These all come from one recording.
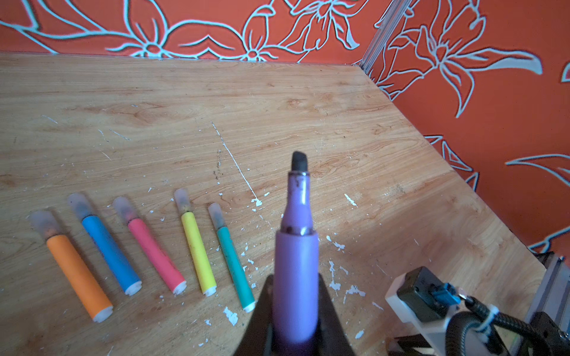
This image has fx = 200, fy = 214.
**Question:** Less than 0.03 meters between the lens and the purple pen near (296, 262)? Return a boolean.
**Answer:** false

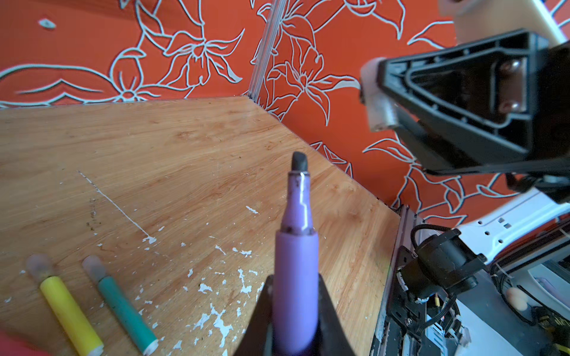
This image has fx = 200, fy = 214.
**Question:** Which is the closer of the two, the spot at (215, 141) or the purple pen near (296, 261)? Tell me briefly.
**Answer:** It's the purple pen near (296, 261).

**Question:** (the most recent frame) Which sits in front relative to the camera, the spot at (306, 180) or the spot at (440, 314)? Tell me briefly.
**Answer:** Looks like the spot at (306, 180).

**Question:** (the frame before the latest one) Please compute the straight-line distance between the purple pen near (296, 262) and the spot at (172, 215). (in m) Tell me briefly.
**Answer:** 0.263 meters

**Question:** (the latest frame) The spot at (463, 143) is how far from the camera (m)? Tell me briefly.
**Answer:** 0.108 meters from the camera.

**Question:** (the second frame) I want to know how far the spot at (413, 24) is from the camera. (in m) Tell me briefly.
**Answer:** Depth: 0.542 meters.

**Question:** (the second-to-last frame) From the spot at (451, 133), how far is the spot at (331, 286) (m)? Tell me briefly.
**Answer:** They're about 0.593 meters apart.

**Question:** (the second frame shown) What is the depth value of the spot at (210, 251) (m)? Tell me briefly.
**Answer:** About 0.322 meters from the camera.

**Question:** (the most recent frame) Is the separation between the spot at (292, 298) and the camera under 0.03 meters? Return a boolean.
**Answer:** false

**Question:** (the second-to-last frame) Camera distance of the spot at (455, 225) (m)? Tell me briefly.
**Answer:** 0.424 meters.

